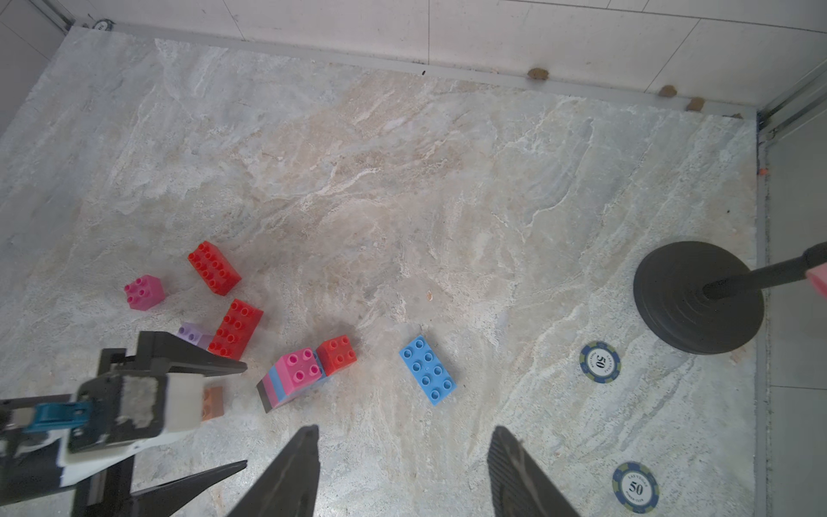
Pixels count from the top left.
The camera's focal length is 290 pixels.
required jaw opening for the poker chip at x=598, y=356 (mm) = 41
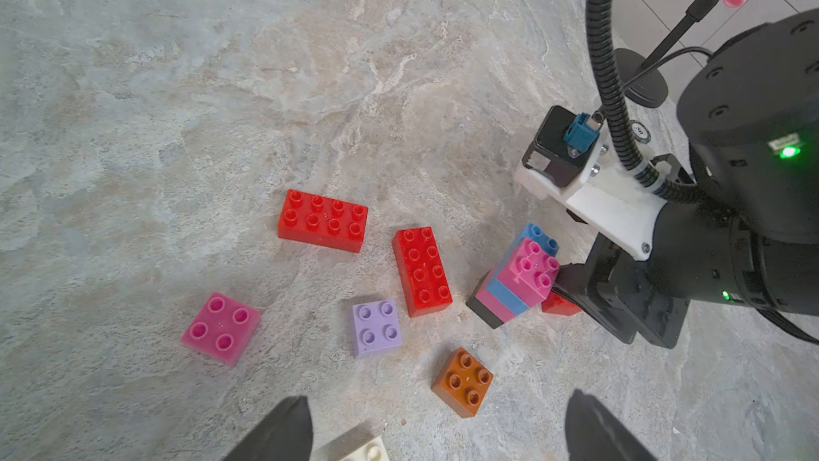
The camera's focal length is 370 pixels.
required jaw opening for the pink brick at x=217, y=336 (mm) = 34
